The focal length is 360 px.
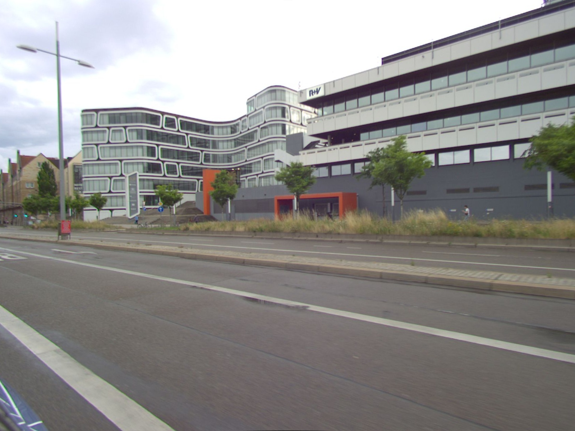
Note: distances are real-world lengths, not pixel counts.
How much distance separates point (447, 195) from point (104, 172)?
233 ft

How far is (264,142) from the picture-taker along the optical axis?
78368 millimetres

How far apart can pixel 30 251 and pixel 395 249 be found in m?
17.2

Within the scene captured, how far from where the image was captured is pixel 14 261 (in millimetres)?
13098

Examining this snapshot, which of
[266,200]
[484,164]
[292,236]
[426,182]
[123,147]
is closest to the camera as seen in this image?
[292,236]

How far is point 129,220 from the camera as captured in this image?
225ft

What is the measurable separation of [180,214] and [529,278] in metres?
62.2

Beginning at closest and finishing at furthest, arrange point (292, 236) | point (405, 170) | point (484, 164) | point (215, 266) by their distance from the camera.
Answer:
1. point (215, 266)
2. point (405, 170)
3. point (292, 236)
4. point (484, 164)

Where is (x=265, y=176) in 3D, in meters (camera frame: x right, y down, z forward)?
(-4.89, -8.34, 78.71)

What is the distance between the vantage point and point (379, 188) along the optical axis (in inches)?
1736

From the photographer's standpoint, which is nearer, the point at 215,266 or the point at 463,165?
the point at 215,266

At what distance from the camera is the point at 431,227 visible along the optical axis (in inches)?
784

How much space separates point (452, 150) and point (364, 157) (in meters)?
9.83

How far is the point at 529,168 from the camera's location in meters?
33.9

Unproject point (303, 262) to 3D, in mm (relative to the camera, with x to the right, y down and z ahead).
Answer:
(432, 1242, 9802)

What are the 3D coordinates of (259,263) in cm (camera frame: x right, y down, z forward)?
(-85, 142, 1084)

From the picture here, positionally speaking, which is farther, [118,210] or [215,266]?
[118,210]

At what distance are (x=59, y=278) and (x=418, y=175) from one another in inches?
805

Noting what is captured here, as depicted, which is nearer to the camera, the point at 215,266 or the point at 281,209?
the point at 215,266

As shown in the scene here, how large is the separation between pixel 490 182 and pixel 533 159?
407cm

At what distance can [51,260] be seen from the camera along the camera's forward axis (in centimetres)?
1314

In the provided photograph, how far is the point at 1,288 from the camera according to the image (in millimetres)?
7732

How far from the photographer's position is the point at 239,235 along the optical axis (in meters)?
28.6
